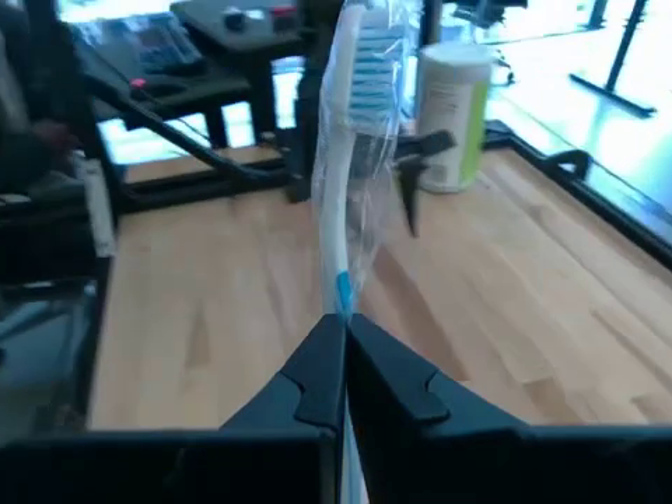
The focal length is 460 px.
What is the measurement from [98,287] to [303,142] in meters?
0.40

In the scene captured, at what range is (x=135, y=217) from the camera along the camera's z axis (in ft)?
2.44

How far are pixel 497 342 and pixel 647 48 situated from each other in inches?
168.29

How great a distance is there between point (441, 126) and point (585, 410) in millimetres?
428

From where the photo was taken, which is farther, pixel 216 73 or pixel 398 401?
pixel 216 73

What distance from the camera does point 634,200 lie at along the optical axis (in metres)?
2.23

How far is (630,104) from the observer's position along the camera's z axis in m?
3.02

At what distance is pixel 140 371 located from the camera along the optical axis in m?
0.50

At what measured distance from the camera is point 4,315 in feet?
3.95

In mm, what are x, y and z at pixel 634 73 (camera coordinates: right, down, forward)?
(2151, -1291, 3378)

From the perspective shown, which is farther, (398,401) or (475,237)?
(475,237)

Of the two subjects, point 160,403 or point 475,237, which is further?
point 475,237

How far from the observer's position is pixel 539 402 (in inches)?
18.35

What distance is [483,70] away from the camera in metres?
0.65

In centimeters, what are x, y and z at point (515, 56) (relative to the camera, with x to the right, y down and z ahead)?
(144.7, -158.1, 372.9)

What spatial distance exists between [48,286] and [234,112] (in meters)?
0.78

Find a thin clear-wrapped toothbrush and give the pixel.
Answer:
[342, 167]

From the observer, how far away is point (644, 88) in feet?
10.37
